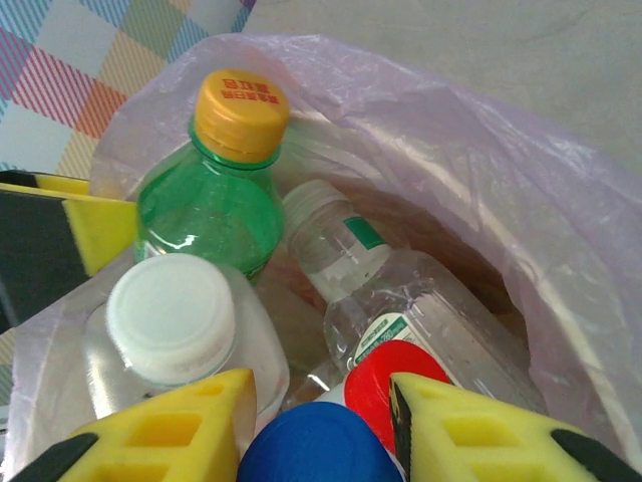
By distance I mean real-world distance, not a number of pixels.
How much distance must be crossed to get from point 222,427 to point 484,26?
0.501m

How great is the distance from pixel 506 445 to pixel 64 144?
0.739 m

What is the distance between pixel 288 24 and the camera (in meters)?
0.634

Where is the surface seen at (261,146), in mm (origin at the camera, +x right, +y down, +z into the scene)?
(-17, -31, 126)

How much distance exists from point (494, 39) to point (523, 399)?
1.376 feet

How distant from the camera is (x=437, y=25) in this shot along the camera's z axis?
0.470m

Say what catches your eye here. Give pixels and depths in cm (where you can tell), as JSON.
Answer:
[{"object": "yellow cap", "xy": [241, 117], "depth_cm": 11.8}, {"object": "pink bag", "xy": [522, 201]}]

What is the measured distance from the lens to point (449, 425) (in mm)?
67

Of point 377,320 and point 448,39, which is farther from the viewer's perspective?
point 448,39

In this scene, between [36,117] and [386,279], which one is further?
[36,117]

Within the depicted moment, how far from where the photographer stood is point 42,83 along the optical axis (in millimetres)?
581

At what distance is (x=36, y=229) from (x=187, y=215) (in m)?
0.065

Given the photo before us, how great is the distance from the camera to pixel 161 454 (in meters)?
0.058

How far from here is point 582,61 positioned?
1.208ft

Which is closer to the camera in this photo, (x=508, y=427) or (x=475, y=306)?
(x=508, y=427)

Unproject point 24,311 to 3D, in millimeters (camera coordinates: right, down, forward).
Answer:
(-120, 29, 161)

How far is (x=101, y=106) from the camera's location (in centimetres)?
64.8

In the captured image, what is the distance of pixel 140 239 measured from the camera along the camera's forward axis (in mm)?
157
